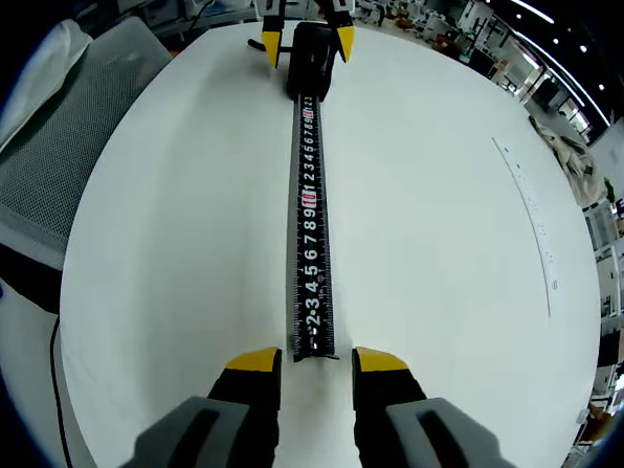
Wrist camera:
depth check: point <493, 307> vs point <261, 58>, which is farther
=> Point <261, 58>.
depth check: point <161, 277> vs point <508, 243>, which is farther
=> Point <508, 243>.
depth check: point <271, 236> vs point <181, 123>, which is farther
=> Point <181, 123>.
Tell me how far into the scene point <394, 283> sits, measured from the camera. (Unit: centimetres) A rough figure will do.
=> 15 centimeters.
